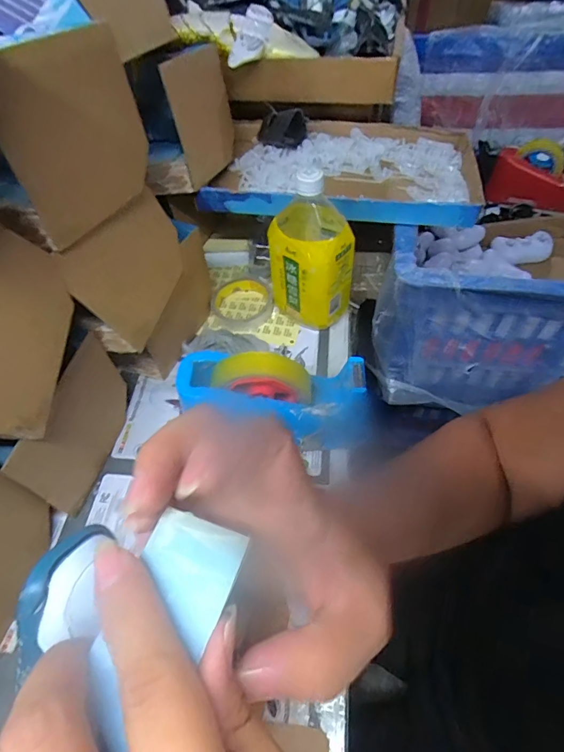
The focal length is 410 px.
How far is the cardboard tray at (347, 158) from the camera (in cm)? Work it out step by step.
Opposite edges: (200, 189), (480, 207)
True span ≈ 39.5 cm
Span in pixels = √((480 - 200)² + (207 - 189)²) = 281 px
Distance from the camera = focal length · true span / span in pixels = 410 · 39.5 / 281 = 57.6 cm
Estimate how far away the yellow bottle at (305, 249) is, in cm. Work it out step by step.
Opposite edges: (311, 169), (311, 328)
True span ≈ 20.0 cm
Span in pixels = 328 - 169 = 159 px
Distance from the camera = focal length · true span / span in pixels = 410 · 20.0 / 159 = 51.6 cm
